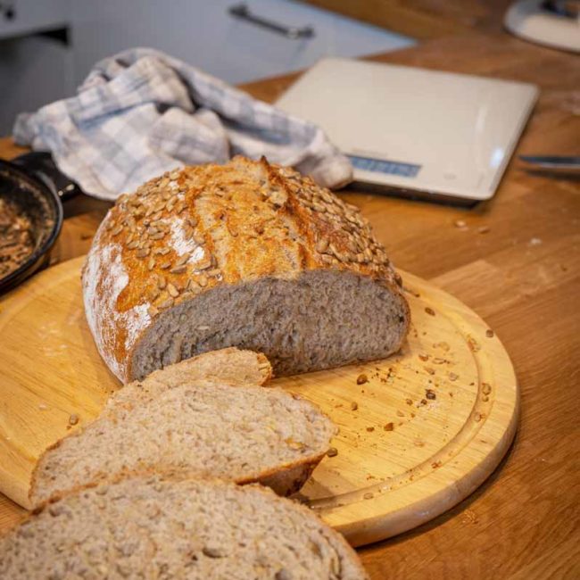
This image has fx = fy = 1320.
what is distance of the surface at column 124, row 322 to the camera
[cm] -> 83.4 cm
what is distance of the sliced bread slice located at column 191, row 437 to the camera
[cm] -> 75.3 cm
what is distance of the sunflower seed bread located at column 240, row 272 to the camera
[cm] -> 83.0 cm
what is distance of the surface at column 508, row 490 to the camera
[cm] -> 80.2 cm
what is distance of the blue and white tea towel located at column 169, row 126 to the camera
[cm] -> 106.1 cm
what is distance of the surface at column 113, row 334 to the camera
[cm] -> 83.9 cm
